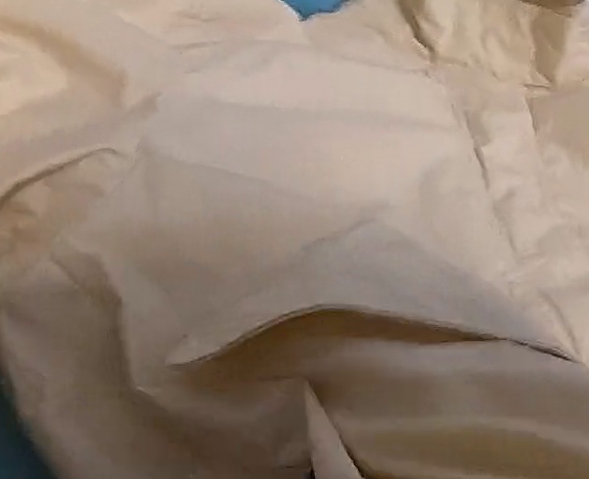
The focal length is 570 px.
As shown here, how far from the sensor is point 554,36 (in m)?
0.372

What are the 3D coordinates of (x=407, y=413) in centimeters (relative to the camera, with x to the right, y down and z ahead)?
(2.1, 3.2, 10.0)

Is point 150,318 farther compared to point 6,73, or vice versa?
point 6,73

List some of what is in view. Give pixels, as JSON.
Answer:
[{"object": "cream garment", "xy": [381, 221]}]

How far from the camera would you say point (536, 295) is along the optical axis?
251mm

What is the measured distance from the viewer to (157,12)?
0.813 feet

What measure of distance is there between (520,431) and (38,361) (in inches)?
4.81

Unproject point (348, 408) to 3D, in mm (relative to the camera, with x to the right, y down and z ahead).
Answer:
(10, 33, 107)

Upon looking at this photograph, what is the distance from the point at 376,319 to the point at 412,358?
0.012 metres

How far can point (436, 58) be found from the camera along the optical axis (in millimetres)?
385

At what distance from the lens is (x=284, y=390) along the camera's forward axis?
4.53 inches

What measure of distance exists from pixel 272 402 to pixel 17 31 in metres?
0.196

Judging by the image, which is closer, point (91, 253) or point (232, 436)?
point (232, 436)

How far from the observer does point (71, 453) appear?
13.0cm

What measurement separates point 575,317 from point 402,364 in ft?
0.600

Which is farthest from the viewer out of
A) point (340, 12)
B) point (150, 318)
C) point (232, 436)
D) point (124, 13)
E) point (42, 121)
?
point (340, 12)

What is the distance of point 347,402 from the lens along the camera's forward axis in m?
0.108

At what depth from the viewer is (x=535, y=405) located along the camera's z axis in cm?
9.0
